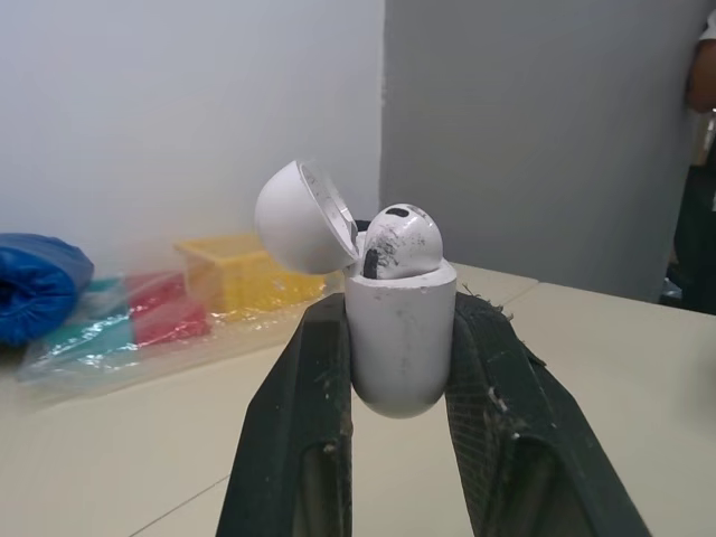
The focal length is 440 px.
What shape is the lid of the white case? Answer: The lid is a rounded dome.
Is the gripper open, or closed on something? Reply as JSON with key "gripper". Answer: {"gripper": "closed"}
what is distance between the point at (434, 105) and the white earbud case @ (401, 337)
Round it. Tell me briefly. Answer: About 83 centimetres.
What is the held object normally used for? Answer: Storing and charging wireless earbuds
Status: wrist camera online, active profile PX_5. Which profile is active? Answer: PX_5
